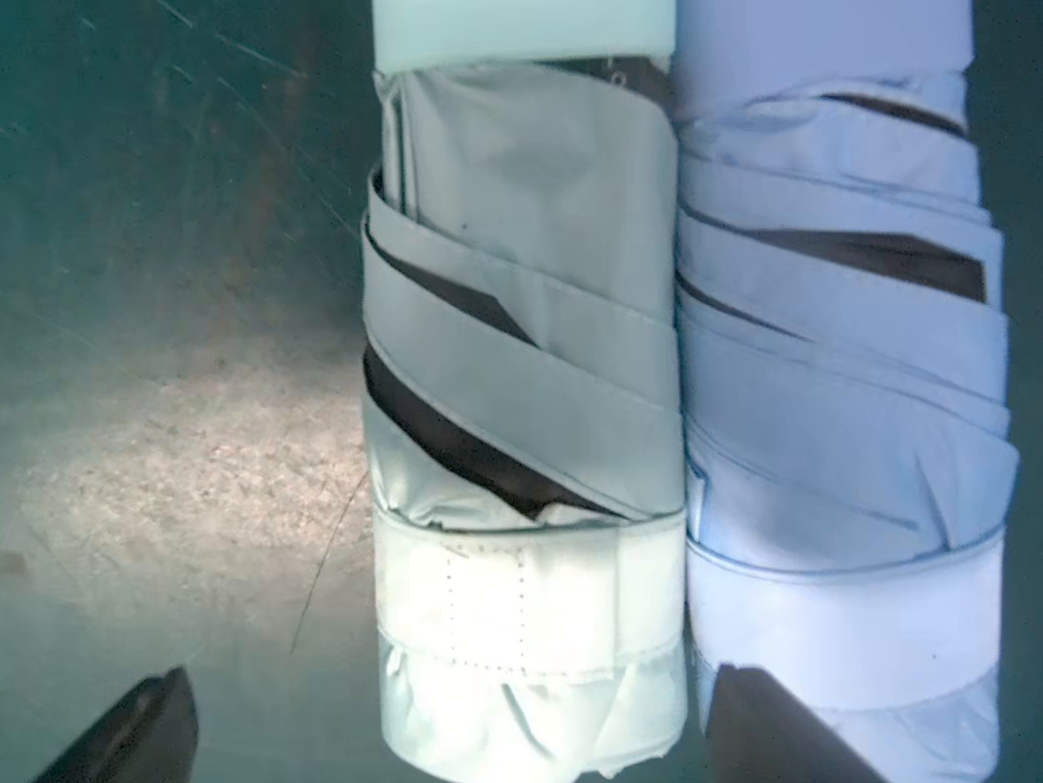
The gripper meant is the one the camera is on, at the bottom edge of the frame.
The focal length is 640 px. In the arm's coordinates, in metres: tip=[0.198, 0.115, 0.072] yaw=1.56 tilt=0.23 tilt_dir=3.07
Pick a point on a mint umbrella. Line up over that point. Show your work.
Mint umbrella: at (524, 371)
Going straight down, the gripper lands at: (442, 602)
Offset right in the picture ≈ 0.015 m
Offset up in the picture ≈ 0.043 m
Picture right, in the arm's axes = (cos(yaw), sin(yaw)) = (cos(1.56), sin(1.56)) = (0.011, 1.000)
Picture up, in the arm's axes = (-sin(yaw), cos(yaw)) = (-1.000, 0.011)
Move = offset right × picture right + offset up × picture up = 0.015 × (0.011, 1.000) + 0.043 × (-1.000, 0.011) = (-0.043, 0.015) m
New position = tip + move = (0.198, 0.115) + (-0.043, 0.015) = (0.155, 0.130) m
Length of the move = √((-0.043)² + 0.015²) = 0.046 m
Lined up to begin with (within 0.02 m)? 0.046 ≥ 0.02, so no
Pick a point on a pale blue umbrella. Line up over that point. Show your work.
Pale blue umbrella: at (843, 371)
Going straight down, the gripper lands at: (442, 602)
Offset right in the picture ≈ 0.073 m
Offset up in the picture ≈ 0.043 m
Picture right, in the arm's axes = (cos(yaw), sin(yaw)) = (cos(1.56), sin(1.56)) = (0.011, 1.000)
Picture up, in the arm's axes = (-sin(yaw), cos(yaw)) = (-1.000, 0.011)
Move = offset right × picture right + offset up × picture up = 0.073 × (0.011, 1.000) + 0.043 × (-1.000, 0.011) = (-0.042, 0.073) m
New position = tip + move = (0.198, 0.115) + (-0.042, 0.073) = (0.156, 0.188) m
Length of the move = √((-0.042)² + 0.073²) = 0.084 m
Lined up to begin with (within 0.02 m)? 0.084 ≥ 0.02, so no
